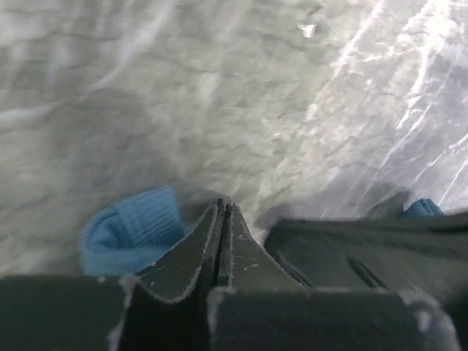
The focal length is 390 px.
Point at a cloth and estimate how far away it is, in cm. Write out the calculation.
Location: (130, 233)
Opposite edges: (80, 252), (180, 218)
Size in pixels = sqrt((180 - 80)**2 + (252 - 218)**2) = 106 px
Real size ~ 3.4 cm
Depth = focal length * real size / size in pixels = 390 * 3.4 / 106 = 12.5 cm
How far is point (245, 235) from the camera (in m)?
0.108
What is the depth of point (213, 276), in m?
0.081
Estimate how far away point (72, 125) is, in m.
0.106
